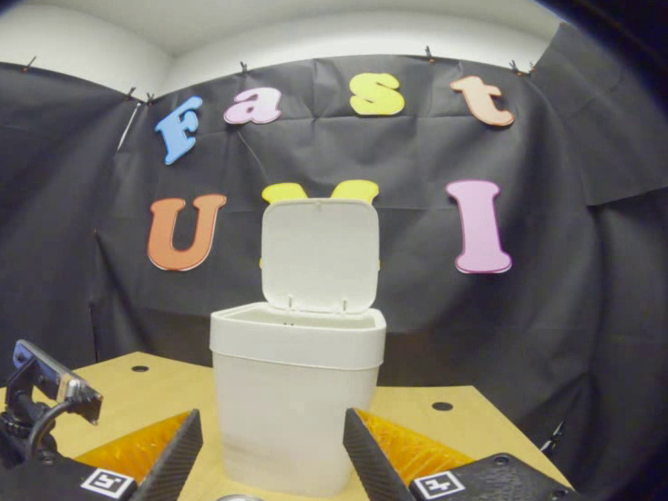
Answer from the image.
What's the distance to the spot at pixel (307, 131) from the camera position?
The spot at pixel (307, 131) has a depth from the camera of 92.6 centimetres.
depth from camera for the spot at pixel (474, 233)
In camera coordinates, the spot at pixel (474, 233) has a depth of 74.8 centimetres.
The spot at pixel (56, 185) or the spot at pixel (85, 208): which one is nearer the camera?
The spot at pixel (56, 185) and the spot at pixel (85, 208) differ in depth, and the closer of them is the spot at pixel (56, 185).
